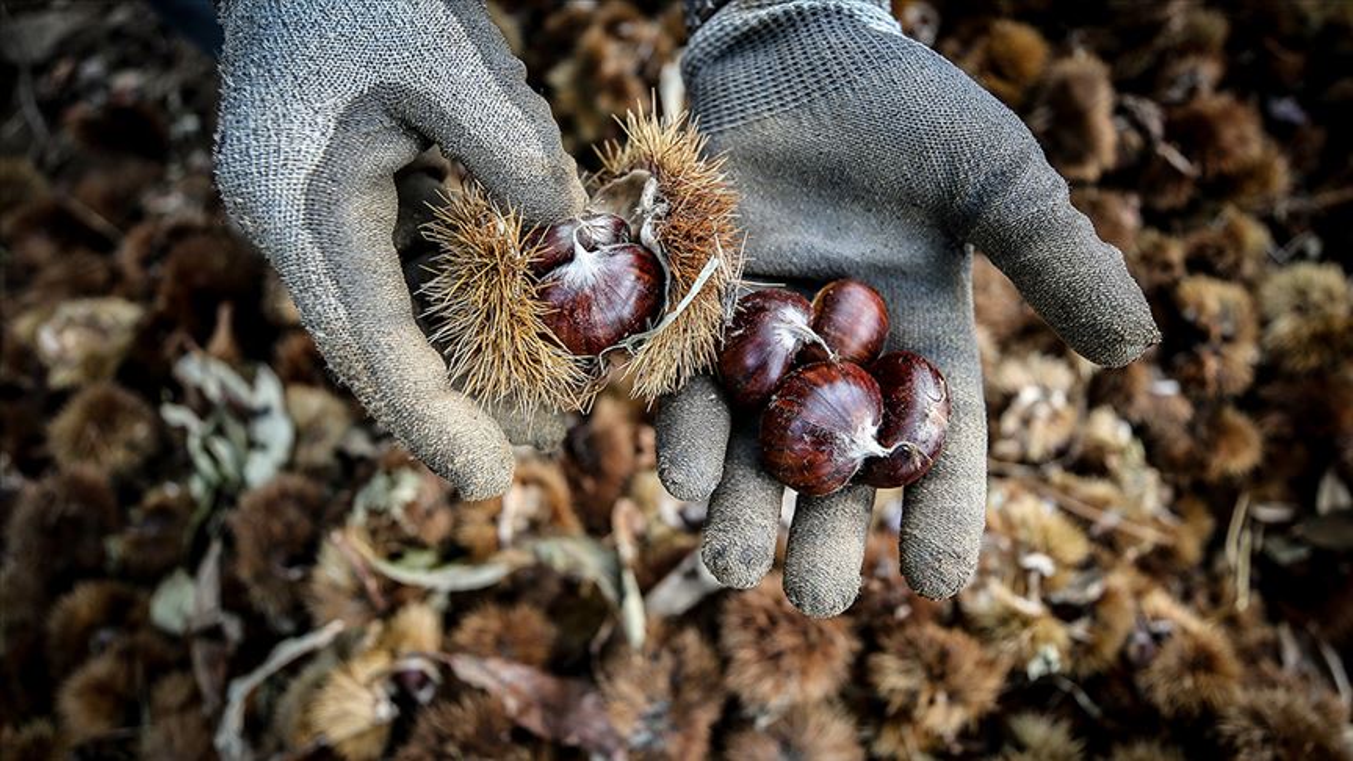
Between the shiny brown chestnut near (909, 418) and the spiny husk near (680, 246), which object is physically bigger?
spiny husk

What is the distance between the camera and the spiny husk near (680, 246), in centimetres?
27

